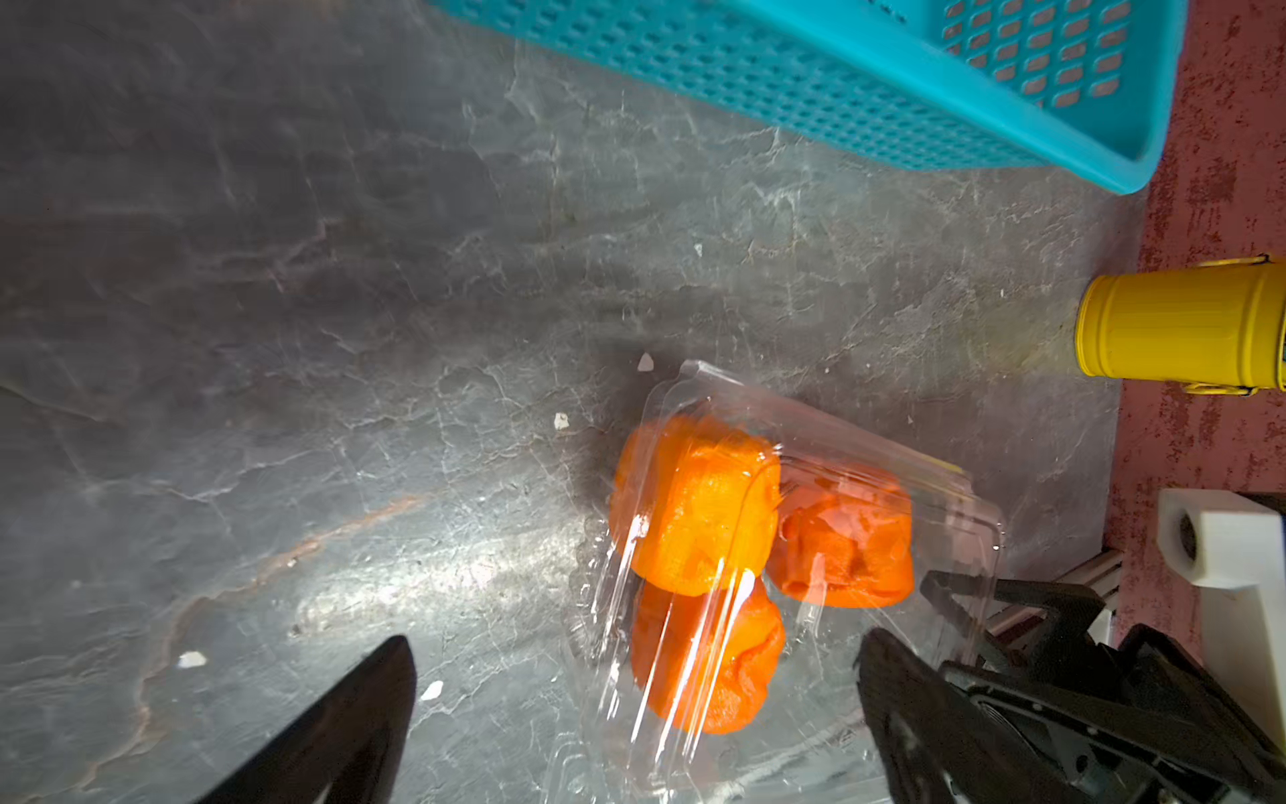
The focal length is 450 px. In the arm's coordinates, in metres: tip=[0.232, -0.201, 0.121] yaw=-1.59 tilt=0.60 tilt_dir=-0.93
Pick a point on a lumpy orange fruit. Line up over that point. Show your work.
Lumpy orange fruit: at (703, 662)
Where the gripper would land: (512, 496)
Gap right in the image ≈ 0.062 m
Gap up in the image ≈ -0.059 m
Image right, in the arm's axes = (cos(yaw), sin(yaw)) = (cos(-1.59), sin(-1.59)) = (-0.019, -1.000)
Image up, in the arm's axes = (-sin(yaw), cos(yaw)) = (1.000, -0.019)
Move = gap right × image right + gap up × image up = 0.062 × (-0.019, -1.000) + (-0.059) × (1.000, -0.019) = (-0.060, -0.061) m
New position = tip + move = (0.232, -0.201) + (-0.060, -0.061) = (0.172, -0.262) m
Distance to move = √((-0.060)² + (-0.061)²) = 0.086 m
Lined up before the move (within 0.02 m)? 0.086 ≥ 0.02, so no
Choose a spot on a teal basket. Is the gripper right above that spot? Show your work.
Teal basket: at (926, 85)
Where the gripper would land: (512, 496)
Gap right in the image ≈ 0.104 m
Gap up in the image ≈ 0.134 m
Image right, in the arm's axes = (cos(yaw), sin(yaw)) = (cos(-1.59), sin(-1.59)) = (-0.019, -1.000)
Image up, in the arm's axes = (-sin(yaw), cos(yaw)) = (1.000, -0.019)
Move = gap right × image right + gap up × image up = 0.104 × (-0.019, -1.000) + 0.134 × (1.000, -0.019) = (0.132, -0.107) m
New position = tip + move = (0.232, -0.201) + (0.132, -0.107) = (0.364, -0.308) m
Distance to move = √(0.132² + (-0.107)²) = 0.170 m
Lined up (within 0.02 m)? 0.170 ≥ 0.02, so no
